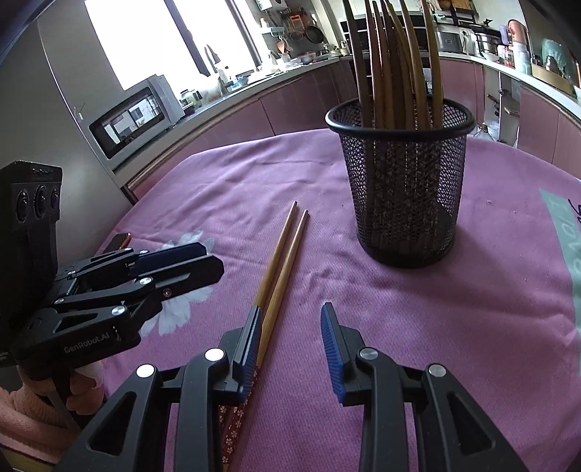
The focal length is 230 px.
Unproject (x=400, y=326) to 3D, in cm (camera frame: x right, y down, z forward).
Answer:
(6.3, 5.1, 11.5)

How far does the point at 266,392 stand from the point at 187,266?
0.285ft

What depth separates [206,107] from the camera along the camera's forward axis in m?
0.795

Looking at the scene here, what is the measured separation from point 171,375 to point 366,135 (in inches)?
4.96

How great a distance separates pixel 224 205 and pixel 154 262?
5.96 inches

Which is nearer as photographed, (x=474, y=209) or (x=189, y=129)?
(x=474, y=209)

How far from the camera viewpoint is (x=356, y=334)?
0.090 metres

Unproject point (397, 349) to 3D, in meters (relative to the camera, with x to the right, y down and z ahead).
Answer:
(0.059, 0.061, 0.106)

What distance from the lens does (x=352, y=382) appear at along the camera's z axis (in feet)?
0.213

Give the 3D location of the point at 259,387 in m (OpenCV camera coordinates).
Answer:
(-0.019, 0.089, 0.115)

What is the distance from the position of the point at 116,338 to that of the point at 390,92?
0.673ft

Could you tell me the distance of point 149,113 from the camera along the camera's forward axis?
661mm

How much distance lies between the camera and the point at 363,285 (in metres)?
0.144

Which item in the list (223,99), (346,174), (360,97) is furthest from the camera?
(223,99)

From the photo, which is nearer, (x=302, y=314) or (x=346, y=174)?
(x=302, y=314)

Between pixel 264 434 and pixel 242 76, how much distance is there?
1942 mm

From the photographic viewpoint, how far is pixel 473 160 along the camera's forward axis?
7.42 inches

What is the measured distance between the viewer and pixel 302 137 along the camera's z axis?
32.8cm

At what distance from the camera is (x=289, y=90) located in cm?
112.4

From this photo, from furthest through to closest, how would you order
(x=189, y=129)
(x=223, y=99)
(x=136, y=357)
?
(x=223, y=99) → (x=189, y=129) → (x=136, y=357)

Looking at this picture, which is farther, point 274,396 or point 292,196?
point 292,196

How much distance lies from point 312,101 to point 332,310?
1.566m

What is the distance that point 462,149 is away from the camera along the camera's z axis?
3.43 inches
